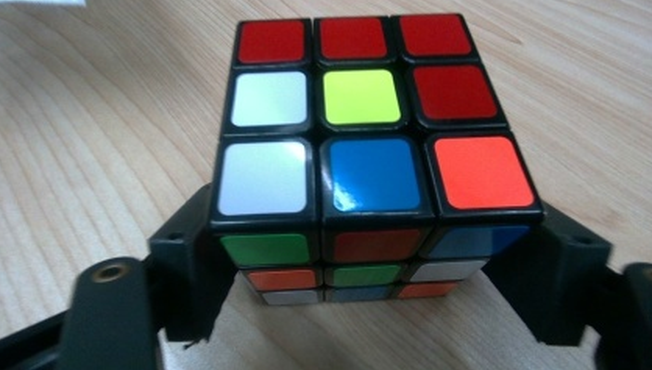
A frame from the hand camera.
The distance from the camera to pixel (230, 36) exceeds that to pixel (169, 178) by 4 cm.
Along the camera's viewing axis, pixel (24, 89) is 15 cm out.
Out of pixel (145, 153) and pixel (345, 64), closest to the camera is pixel (345, 64).
